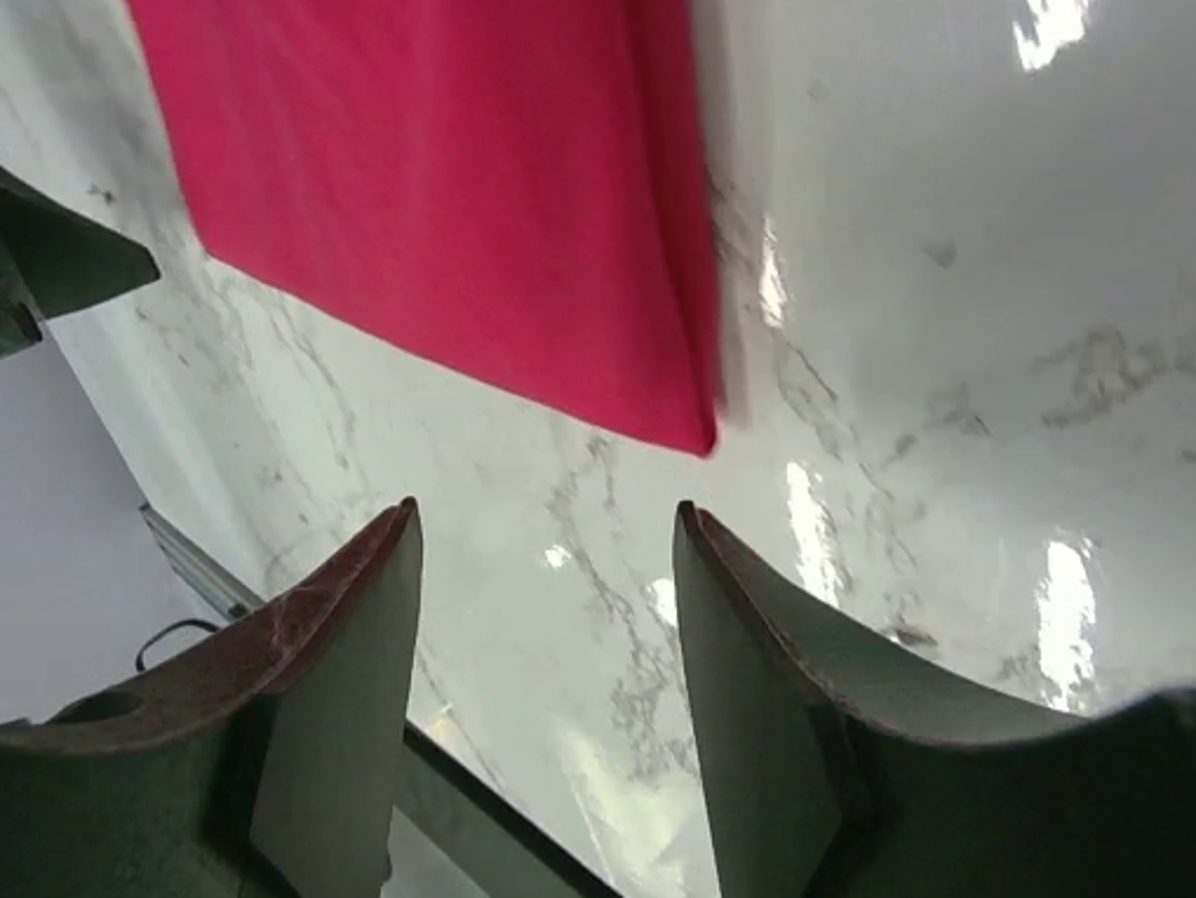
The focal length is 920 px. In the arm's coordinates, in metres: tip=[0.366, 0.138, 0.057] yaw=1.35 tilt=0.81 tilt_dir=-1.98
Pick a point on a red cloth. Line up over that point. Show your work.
Red cloth: pixel (417, 38)
Going straight down, the gripper lands at: (704, 408)
Error right in the image ≈ -0.056 m
Error up in the image ≈ 0.057 m
Image right, in the arm's axes = (cos(yaw), sin(yaw)) = (cos(1.35), sin(1.35)) = (0.219, 0.976)
Image up, in the arm's axes = (-sin(yaw), cos(yaw)) = (-0.976, 0.219)
Move = error right × image right + error up × image up = -0.056 × (0.219, 0.976) + 0.057 × (-0.976, 0.219) = (-0.068, -0.042) m
Target = tip + move = (0.366, 0.138) + (-0.068, -0.042) = (0.298, 0.096) m
Length of the move = √((-0.068)² + (-0.042)²) = 0.080 m
Lined up before the move (within 0.02 m)? 0.080 ≥ 0.02, so no
